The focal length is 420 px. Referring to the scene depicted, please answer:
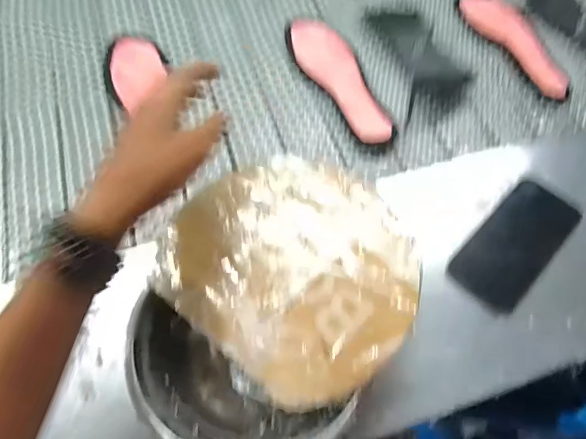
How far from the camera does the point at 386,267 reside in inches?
14.50

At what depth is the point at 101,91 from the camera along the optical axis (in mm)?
575

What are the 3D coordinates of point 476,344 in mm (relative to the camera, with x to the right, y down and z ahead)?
(176, 120, 394)

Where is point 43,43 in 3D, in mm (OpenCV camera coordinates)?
(-349, -247, 615)

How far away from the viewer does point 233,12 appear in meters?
0.648

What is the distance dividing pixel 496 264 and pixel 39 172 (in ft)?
1.750

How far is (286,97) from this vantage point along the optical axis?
58.0 cm

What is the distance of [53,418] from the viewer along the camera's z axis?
1.193 ft

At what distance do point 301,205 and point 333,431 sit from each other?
0.195m

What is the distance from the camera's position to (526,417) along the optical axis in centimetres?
97.4

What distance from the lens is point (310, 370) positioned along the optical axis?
324 millimetres

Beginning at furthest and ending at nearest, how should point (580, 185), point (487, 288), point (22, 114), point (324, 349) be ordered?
point (22, 114), point (580, 185), point (487, 288), point (324, 349)

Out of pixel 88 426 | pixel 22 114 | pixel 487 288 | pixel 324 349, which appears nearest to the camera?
pixel 324 349

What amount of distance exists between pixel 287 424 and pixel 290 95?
0.420 m

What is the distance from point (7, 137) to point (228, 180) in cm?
32.4

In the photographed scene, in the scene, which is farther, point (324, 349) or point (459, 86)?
point (459, 86)

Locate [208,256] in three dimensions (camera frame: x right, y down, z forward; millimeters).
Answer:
(-73, 33, 373)

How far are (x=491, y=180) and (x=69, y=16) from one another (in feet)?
2.077

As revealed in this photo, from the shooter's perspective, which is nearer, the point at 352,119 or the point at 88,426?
the point at 88,426

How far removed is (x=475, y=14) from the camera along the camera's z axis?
2.106 feet

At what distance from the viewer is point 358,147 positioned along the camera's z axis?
1.756 feet

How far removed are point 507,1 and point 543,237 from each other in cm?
42.4

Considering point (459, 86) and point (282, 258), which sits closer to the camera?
point (282, 258)
